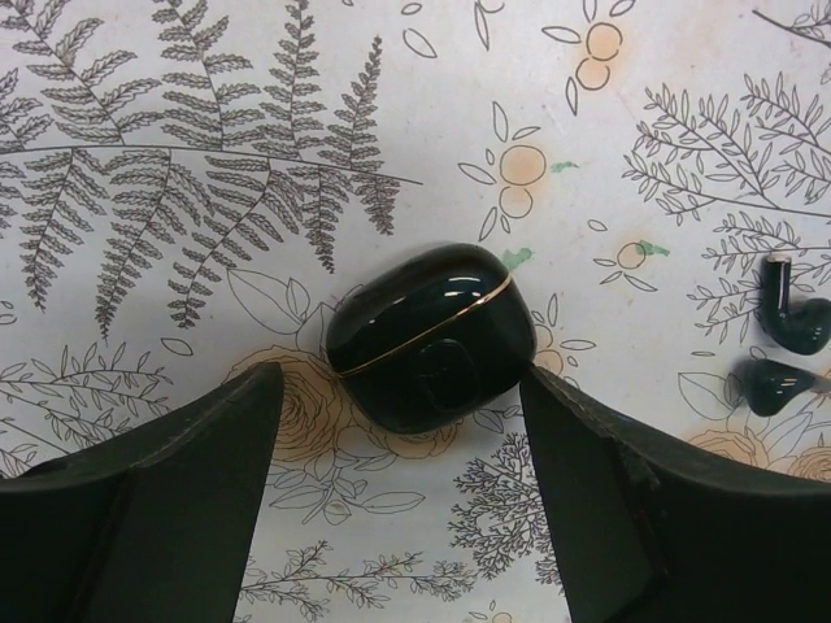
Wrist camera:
Input: What direction, left or right, puts the gripper in line with the seated earbud near (800, 330)?
Output: right
Input: In which direction and by how much should the end effector translate sideways to align with the case, in inches?
Output: 0.3 to the right
Input: How far must I push the gripper forward so the fingertips line up with the seated earbud near (800, 330), in inches?
Output: 0.5
